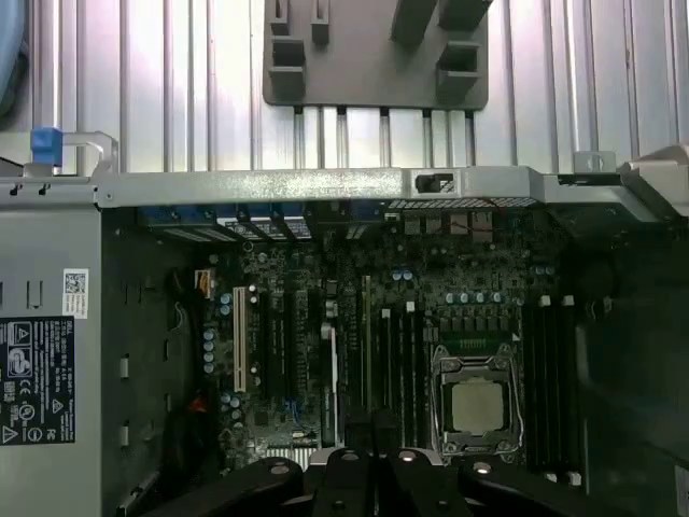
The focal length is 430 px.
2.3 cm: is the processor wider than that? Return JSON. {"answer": true}
